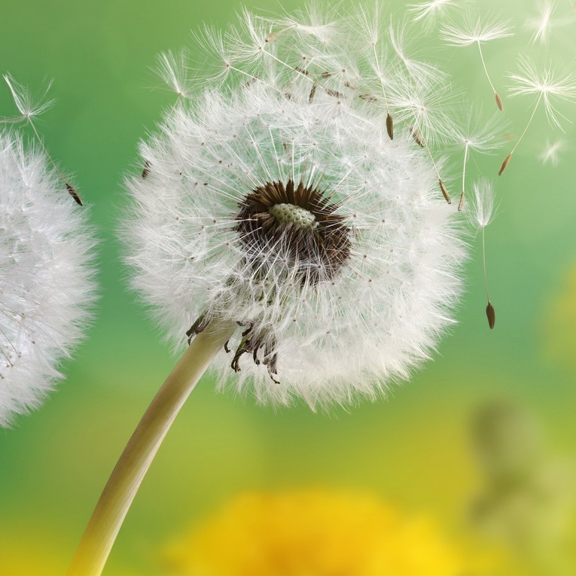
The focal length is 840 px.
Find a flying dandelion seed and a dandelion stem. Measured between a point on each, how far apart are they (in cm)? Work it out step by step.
Flying dandelion seed: at (481, 224), depth ≈ 11.3 cm
Dandelion stem: at (144, 449), depth ≈ 10.0 cm
Gap in the image plane ≈ 5.1 cm
Depth gap = 11.3 - 10.0 = 1.3 cm
Total distance = sqrt(gap in the image plane^2 + depth gap^2) = sqrt(5.1^2 + 1.3^2) = 5.3 cm
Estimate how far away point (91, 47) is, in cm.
11.6
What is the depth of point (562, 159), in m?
0.120
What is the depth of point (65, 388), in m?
0.111
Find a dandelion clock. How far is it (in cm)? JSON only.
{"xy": [289, 225], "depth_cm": 9.8}
